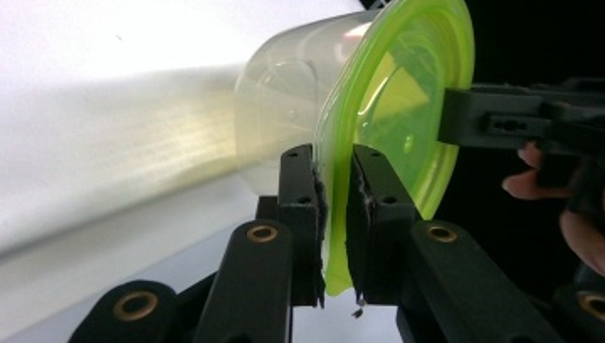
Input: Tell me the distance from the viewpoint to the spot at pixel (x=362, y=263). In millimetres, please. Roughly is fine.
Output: 81 millimeters.
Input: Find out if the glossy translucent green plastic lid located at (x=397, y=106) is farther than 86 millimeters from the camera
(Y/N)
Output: Y.
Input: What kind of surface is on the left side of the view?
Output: A plain white surface
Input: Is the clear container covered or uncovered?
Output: It appears to be covered by a lid.
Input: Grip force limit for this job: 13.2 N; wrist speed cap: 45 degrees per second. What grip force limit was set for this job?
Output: The grip force limit is 13.2 N.
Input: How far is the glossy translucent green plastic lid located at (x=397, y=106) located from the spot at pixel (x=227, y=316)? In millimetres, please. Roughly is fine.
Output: 136 millimeters.
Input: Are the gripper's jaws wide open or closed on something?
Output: They are closed on the edge of something.
